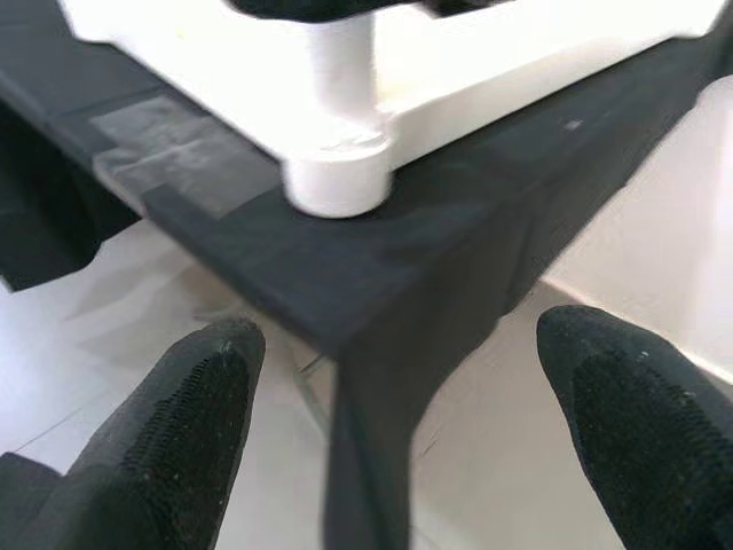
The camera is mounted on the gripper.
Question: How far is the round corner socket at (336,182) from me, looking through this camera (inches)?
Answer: 9.3 in

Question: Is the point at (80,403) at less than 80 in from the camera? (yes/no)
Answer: yes

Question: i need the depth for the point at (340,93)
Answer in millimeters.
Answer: 215 mm

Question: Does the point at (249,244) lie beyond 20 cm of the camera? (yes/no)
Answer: yes

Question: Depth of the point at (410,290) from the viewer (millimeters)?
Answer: 232 mm

